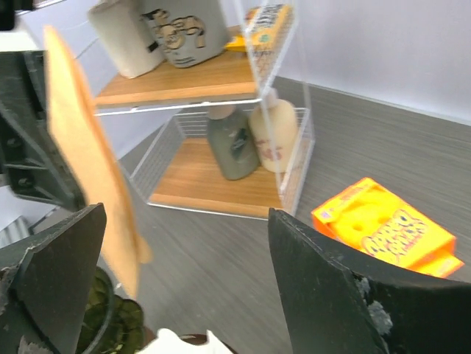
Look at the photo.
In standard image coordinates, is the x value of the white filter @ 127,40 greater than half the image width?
no

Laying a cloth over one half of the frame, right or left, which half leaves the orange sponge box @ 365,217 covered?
right

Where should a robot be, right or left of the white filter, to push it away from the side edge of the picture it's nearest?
left

